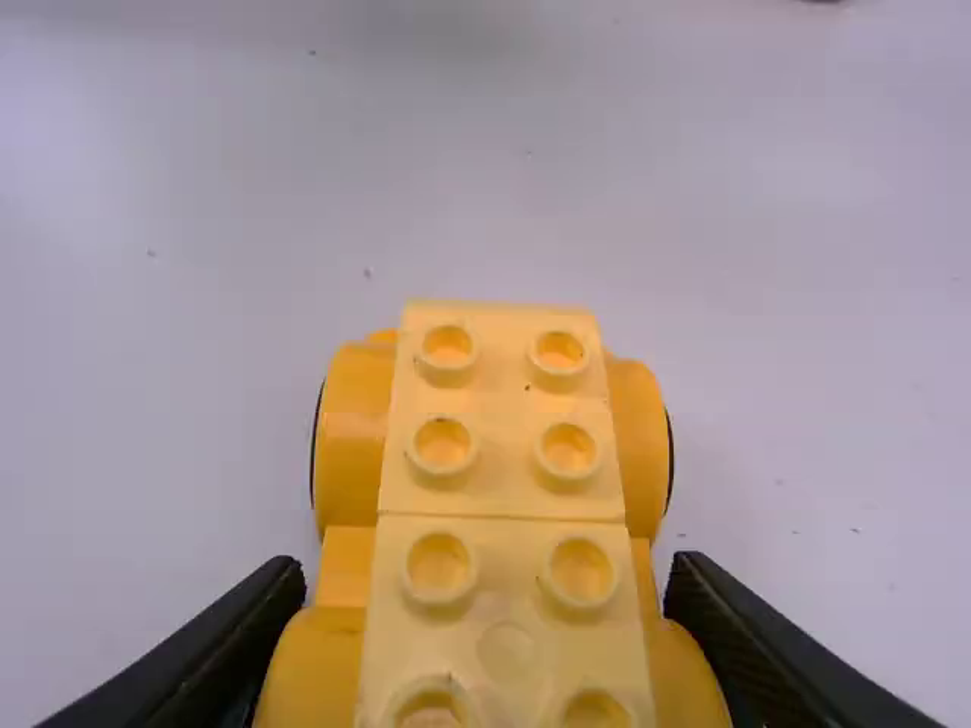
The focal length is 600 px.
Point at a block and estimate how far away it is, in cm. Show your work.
Position in the image: (504, 622)
Endpoints: (367, 621), (639, 621)
Apparent size = 639 - 367 = 272 px
Real size ~ 3.2 cm
Depth = focal length * real size / apparent size = 600 * 3.2 / 272 = 7.1 cm
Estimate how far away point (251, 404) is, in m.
0.123
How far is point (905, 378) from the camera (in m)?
0.152
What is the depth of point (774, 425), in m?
0.137
